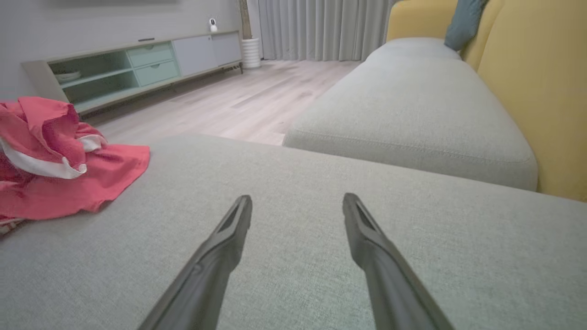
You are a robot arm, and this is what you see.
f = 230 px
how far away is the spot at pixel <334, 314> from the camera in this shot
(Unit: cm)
16.8 cm.
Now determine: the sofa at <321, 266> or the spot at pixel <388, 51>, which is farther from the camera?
The spot at pixel <388, 51> is farther.
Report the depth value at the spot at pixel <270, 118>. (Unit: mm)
It's 1604 mm away.
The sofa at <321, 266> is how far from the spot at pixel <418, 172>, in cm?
Somewhere around 22.9 cm.
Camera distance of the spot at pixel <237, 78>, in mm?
2792 mm or so.
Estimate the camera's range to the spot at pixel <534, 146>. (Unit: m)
Approximately 0.466 m.
